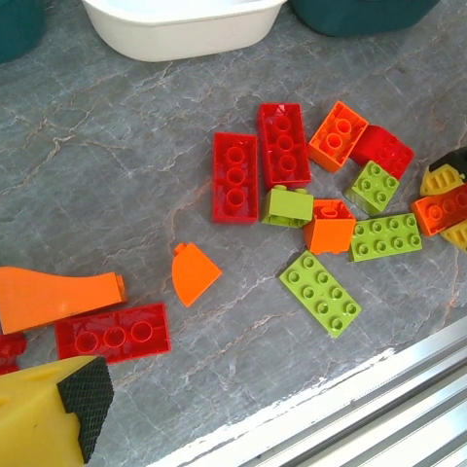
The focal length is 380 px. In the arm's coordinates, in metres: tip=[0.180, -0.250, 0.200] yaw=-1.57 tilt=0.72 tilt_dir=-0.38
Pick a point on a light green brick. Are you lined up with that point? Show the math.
Light green brick: pixel (385, 236)
Going straight down, the gripper lands at: (216, 335)
Error right in the image ~ 0.132 m
Error up in the image ~ 0.076 m
Image right, in the arm's axes = (cos(yaw), sin(yaw)) = (cos(-1.57), sin(-1.57)) = (0.001, -1.000)
Image up, in the arm's axes = (-sin(yaw), cos(yaw)) = (1.000, 0.001)
Move = error right * image right + error up * image up = 0.132 * (0.001, -1.000) + 0.076 * (1.000, 0.001) = (0.076, -0.132) m
Target = tip + move = (0.180, -0.250) + (0.076, -0.132) = (0.256, -0.382) m
Distance to move = sqrt(0.076**2 + (-0.132)**2) = 0.152 m
Lined up (within 0.02 m)? 0.152 >= 0.02, so no
